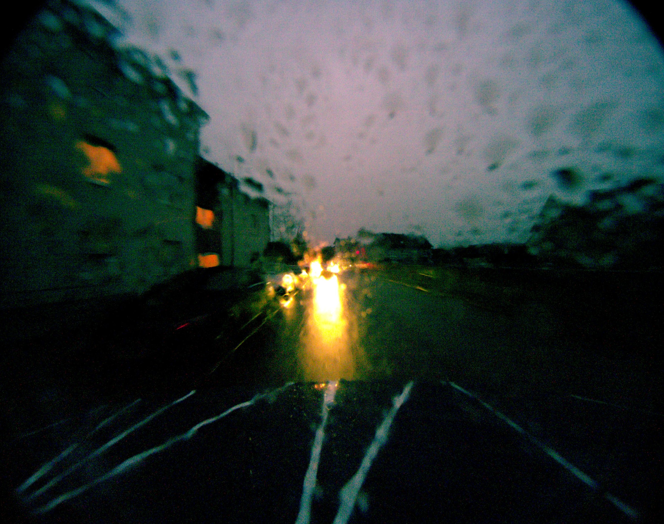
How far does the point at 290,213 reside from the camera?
1640 cm

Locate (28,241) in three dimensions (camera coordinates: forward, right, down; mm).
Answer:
(5378, -7021, -542)

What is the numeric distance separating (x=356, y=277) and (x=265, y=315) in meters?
18.0

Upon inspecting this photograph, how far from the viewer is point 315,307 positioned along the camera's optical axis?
9047mm

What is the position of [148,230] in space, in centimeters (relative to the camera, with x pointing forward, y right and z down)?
(830, -659, -120)

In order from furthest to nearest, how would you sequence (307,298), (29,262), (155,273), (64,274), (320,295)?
(320,295) > (307,298) > (155,273) > (64,274) > (29,262)

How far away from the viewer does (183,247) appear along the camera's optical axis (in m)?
9.86

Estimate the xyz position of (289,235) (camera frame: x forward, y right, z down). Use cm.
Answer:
(1677, -314, -209)

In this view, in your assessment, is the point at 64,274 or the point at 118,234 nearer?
the point at 64,274

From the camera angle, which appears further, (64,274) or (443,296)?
(443,296)

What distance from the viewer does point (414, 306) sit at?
8.52 meters

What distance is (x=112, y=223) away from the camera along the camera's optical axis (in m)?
7.12

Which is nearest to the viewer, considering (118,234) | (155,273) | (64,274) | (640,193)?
(64,274)

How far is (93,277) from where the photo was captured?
22.3 ft

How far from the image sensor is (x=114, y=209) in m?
7.17

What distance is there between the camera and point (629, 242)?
26920 millimetres

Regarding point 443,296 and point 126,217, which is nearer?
point 126,217

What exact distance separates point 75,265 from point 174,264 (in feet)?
11.2

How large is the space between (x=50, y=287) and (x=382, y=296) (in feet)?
35.2

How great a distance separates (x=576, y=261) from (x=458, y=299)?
111 ft

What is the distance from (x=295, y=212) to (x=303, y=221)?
2.83 ft

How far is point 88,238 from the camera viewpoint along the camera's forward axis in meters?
6.66

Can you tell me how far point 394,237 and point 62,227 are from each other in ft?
254
